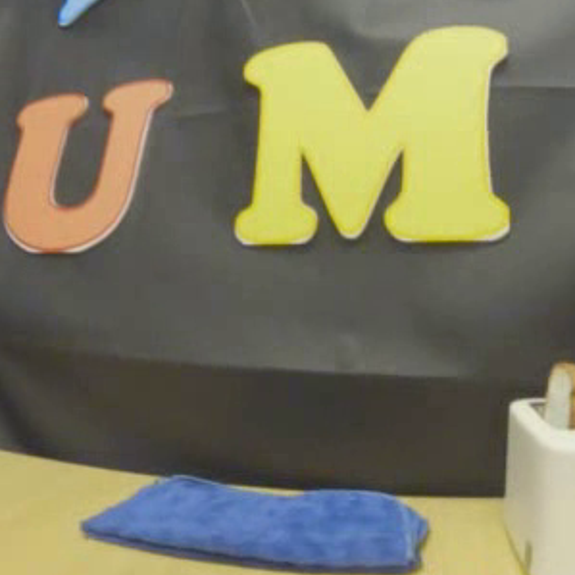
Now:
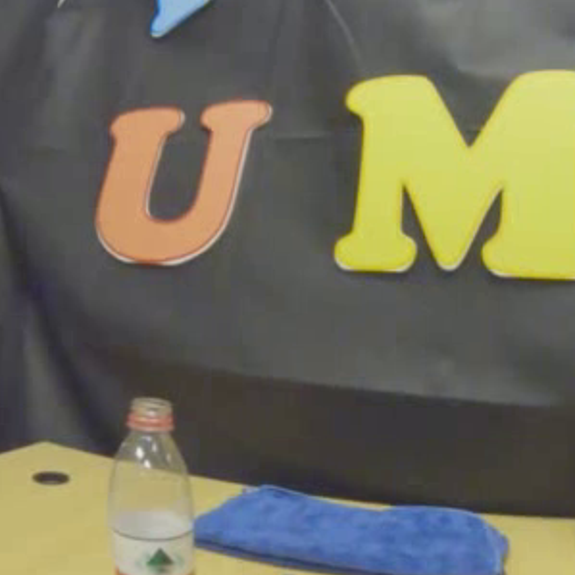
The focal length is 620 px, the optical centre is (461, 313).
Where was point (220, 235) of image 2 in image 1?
[122, 218]
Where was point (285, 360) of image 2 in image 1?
[190, 344]
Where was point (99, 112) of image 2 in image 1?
[7, 104]
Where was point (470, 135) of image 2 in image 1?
[368, 98]
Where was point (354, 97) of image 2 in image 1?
[252, 68]
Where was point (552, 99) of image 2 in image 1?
[453, 55]
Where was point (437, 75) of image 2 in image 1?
[335, 41]
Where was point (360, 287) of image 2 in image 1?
[262, 262]
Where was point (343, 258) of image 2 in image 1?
[243, 233]
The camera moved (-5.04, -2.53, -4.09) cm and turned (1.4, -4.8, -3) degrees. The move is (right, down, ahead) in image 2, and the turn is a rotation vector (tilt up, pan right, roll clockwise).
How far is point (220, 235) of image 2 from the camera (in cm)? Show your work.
Match in image 1: (122, 218)
Lens distortion: too large to triangulate
Depth by eye ≈ 86.0 cm
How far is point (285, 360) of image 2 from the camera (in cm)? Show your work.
Match in image 1: (190, 344)
Lens distortion: too large to triangulate
Depth by eye ≈ 81.1 cm
